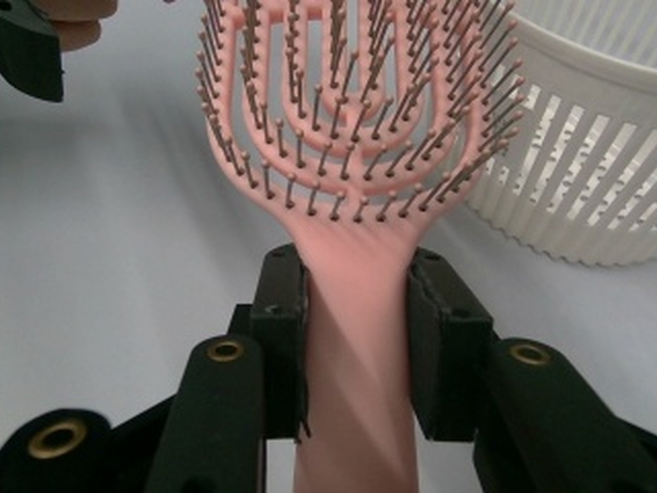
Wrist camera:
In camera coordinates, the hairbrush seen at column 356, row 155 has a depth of 3.5 inches.
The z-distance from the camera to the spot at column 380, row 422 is 3.2 inches.
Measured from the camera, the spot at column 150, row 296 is 8.3 inches away.
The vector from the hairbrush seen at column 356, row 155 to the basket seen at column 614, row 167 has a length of 4.6 inches.
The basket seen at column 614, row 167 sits 6.3 inches from the camera.
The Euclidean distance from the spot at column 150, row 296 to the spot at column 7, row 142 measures 6.8 inches.
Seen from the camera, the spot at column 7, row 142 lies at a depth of 11.2 inches.
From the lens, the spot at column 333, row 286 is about 3.4 inches away.
